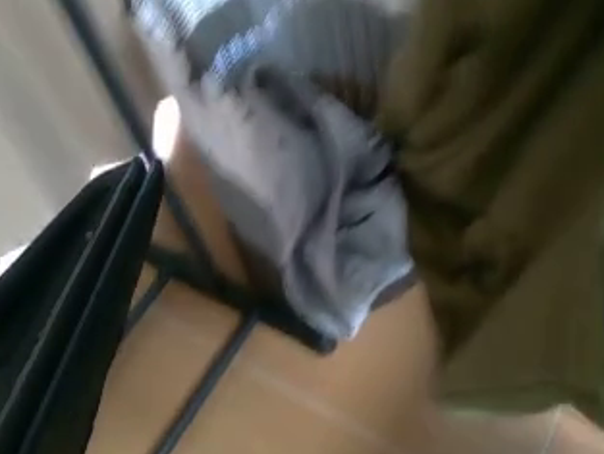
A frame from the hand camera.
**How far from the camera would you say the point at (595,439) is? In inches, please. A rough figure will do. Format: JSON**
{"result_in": 31}

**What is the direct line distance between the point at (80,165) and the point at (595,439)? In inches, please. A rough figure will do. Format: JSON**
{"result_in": 31}

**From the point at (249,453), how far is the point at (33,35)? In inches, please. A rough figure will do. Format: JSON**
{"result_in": 23}

